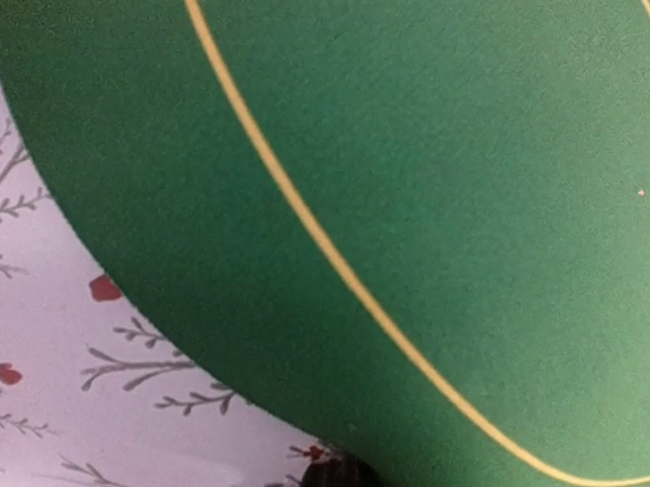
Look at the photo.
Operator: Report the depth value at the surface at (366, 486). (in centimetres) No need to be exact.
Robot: I'd say 8 centimeters.
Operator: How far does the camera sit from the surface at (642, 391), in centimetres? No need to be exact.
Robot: About 9 centimeters from the camera.
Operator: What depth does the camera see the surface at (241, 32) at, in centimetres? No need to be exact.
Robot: The surface at (241, 32) sits about 7 centimeters away.
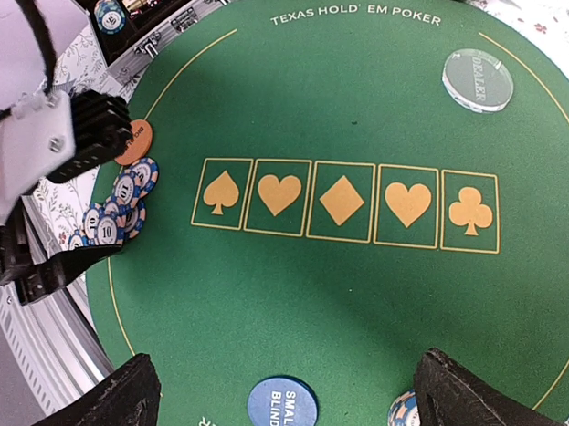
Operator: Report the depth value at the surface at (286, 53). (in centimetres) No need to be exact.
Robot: I'd say 25 centimeters.
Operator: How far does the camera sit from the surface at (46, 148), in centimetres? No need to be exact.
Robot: About 11 centimeters from the camera.
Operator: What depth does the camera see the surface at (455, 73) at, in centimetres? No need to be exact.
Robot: The surface at (455, 73) sits about 20 centimeters away.
